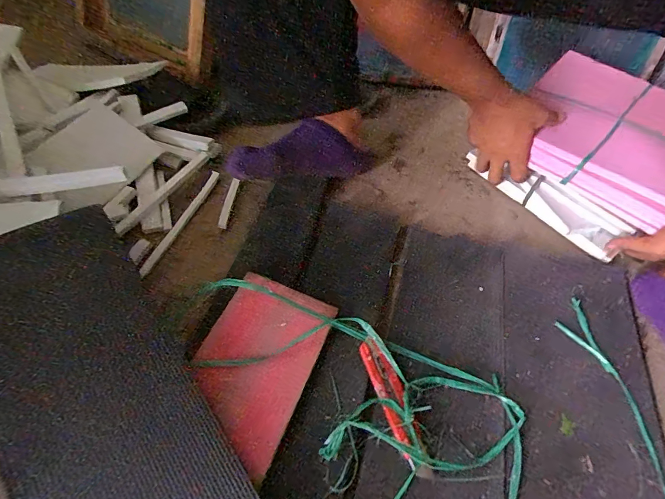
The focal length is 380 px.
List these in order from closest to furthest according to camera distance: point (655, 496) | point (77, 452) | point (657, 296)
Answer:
point (655, 496) → point (77, 452) → point (657, 296)

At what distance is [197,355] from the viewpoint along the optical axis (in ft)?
1.410

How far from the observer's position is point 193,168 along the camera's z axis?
60.5 centimetres

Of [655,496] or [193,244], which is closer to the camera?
[655,496]

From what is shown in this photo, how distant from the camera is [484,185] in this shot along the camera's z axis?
0.649 metres

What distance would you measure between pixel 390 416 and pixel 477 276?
28.3 centimetres

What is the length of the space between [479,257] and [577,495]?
0.320 metres

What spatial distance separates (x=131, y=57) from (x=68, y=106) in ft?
0.429

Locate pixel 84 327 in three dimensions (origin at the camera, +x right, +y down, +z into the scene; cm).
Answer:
(-29.0, 9.1, 44.5)

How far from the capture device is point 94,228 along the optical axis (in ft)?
1.618

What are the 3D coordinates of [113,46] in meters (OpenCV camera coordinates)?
(-0.341, -0.316, 0.595)

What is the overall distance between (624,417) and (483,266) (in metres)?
0.249

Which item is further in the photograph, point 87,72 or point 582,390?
point 87,72

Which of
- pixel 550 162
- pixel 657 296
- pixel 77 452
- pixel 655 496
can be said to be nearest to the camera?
pixel 655 496

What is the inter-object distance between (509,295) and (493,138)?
0.234m

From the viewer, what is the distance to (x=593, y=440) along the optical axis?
0.418 m

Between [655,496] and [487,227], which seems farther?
[487,227]

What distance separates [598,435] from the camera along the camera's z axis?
0.420m

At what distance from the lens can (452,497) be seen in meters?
0.377

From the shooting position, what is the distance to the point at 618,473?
1.307ft

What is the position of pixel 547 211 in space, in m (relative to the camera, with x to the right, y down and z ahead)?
(0.341, -0.060, 0.605)

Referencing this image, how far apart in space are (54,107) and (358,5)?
1.575 feet

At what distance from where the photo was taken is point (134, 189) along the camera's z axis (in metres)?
0.564
